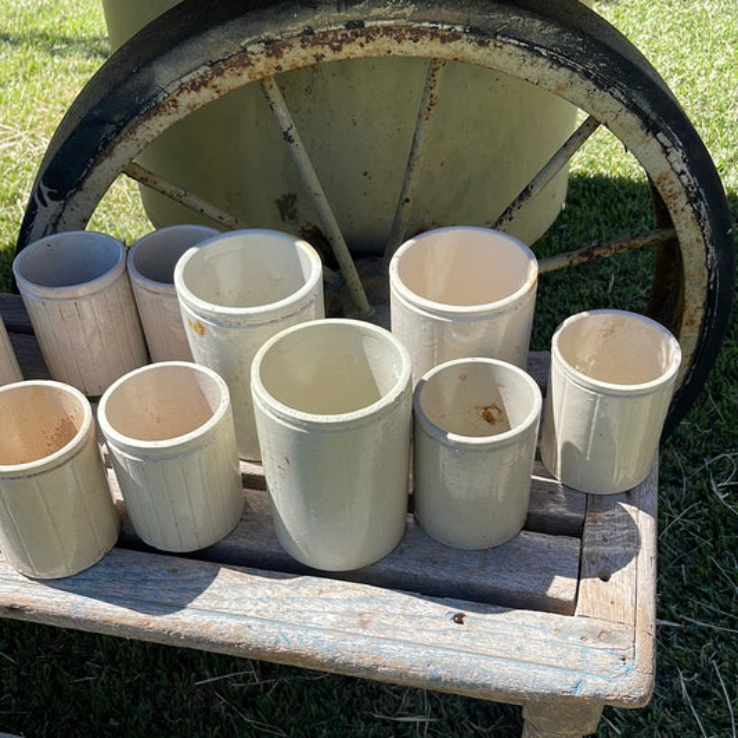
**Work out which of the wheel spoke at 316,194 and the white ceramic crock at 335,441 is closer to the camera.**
white ceramic crock

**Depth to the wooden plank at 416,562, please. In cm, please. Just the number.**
105.5

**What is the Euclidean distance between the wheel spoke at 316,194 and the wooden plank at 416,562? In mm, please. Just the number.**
336

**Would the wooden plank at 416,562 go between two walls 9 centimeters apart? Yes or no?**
Yes.

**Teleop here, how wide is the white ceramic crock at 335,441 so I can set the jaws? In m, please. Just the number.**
0.098

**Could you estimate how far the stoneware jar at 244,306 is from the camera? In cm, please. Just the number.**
115.0

